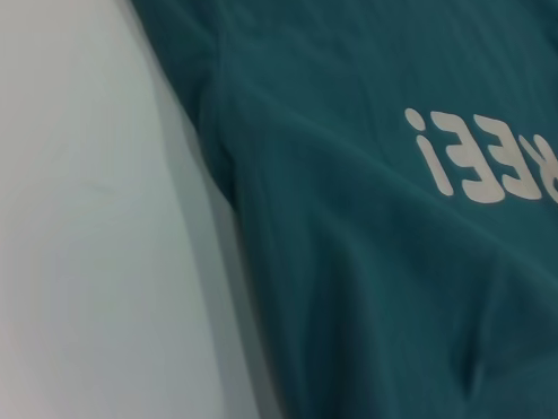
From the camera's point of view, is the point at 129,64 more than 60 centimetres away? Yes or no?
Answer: No
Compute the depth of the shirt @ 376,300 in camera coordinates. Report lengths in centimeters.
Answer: Around 22.0 centimetres
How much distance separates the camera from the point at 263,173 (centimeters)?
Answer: Around 22.5 centimetres
